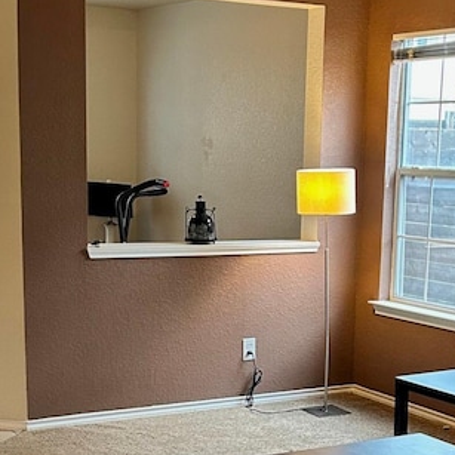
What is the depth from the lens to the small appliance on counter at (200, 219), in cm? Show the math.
Edge pixels: (200, 195), (200, 244)
Physical span parallel to the image plane: about 26.4 cm
Apparent span = 244 - 195 = 49 px
Focal length: about 810 px
Distance from the camera = focal length * physical span / apparent span = 810 * 26.4 / 49 = 436.4 cm
